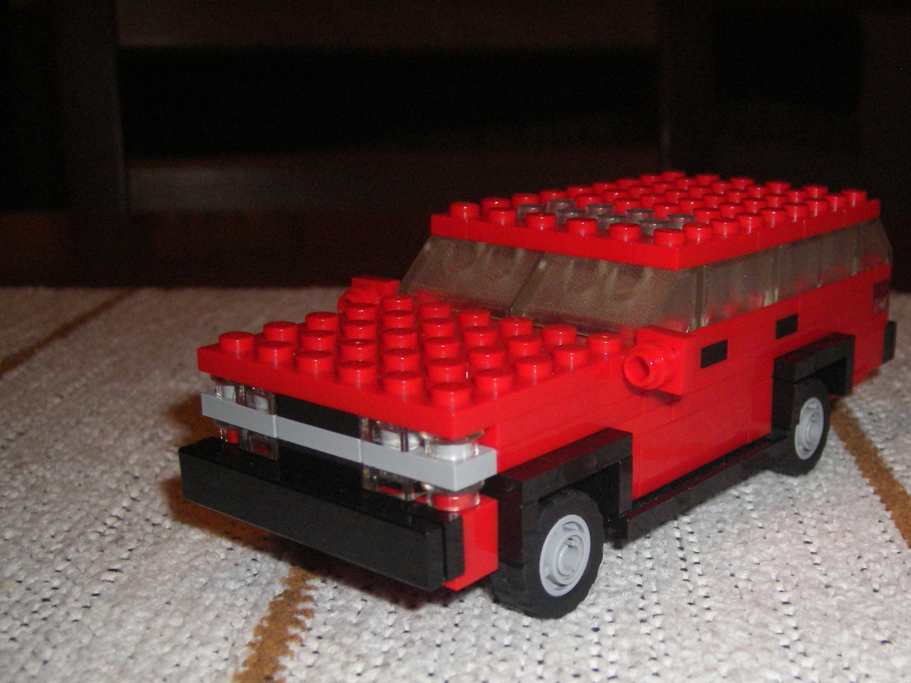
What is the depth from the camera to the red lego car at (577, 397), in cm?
20.6
